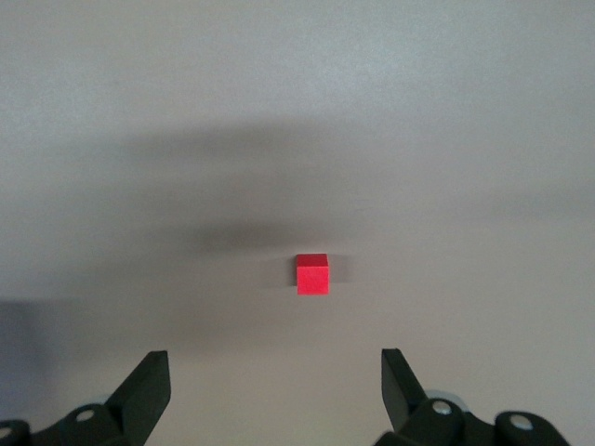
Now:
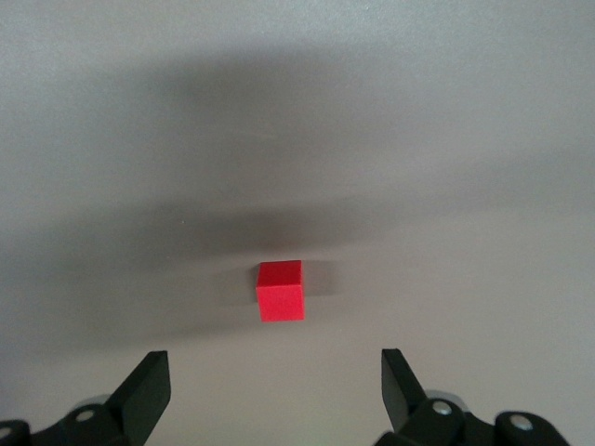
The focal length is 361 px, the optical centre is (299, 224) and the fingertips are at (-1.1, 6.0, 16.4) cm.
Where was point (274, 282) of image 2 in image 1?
[308, 264]
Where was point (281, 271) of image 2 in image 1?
[312, 258]
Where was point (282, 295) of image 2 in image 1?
[314, 274]
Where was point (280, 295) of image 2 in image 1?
[313, 273]
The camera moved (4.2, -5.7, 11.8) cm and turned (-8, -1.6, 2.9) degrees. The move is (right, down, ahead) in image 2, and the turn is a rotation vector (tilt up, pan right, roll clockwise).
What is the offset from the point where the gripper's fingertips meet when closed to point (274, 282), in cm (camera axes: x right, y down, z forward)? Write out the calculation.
In image 1: (308, 264)
Lens distortion: small
Corrected for the turn = (308, 264) rotated by (8, 1.6, -2.9) degrees = (319, 213)
Shift in y = 213 − 282 = -69 px
Pixels from centre = 213 − 224 = -11 px
Depth = (focal length × move down − pixels from centre × move ahead) ÷ shift = (361 × (-5.7) − (-11) × 11.8) ÷ (-69) = (-2057.7 − (-129.8)) ÷ (-69) = -1927.9 ÷ (-69) = 27.9 cm
Right of the camera = (x − centre x) × depth ÷ focal length = (274 − 299) × 27.9 ÷ 361 = -1.9 cm
Down from the camera = (y − centre y) × depth ÷ focal length = (282 − 224) × 27.9 ÷ 361 = 4.5 cm
Offset = (right, down, depth) − fingertips = (-1.9, 4.5, 27.9) − (-1.1, 6.0, 16.4) = (-0.8, -1.5, 11.5) cm
Between the fingers? no
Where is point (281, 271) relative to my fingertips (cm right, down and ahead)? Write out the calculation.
In image 1: (312, 258)
Lens distortion: small
Corrected for the turn = (312, 258) rotated by (8, 1.6, -2.9) degrees = (322, 207)
Shift in y = 207 − 271 = -64 px
Pixels from centre = 207 − 224 = -17 px
Depth = (focal length × move down − pixels from centre × move ahead) ÷ shift = (361 × (-5.7) − (-17) × 11.8) ÷ (-64) = (-2057.7 − (-200.6)) ÷ (-64) = -1857.1 ÷ (-64) = 29.0 cm
Right of the camera = (x − centre x) × depth ÷ focal length = (281 − 299) × 29.0 ÷ 361 = -1.4 cm
Down from the camera = (y − centre y) × depth ÷ focal length = (271 − 224) × 29.0 ÷ 361 = 3.8 cm
Offset = (right, down, depth) − fingertips = (-1.4, 3.8, 29.0) − (-1.1, 6.0, 16.4) = (-0.3, -2.2, 12.6) cm
Between the fingers? no
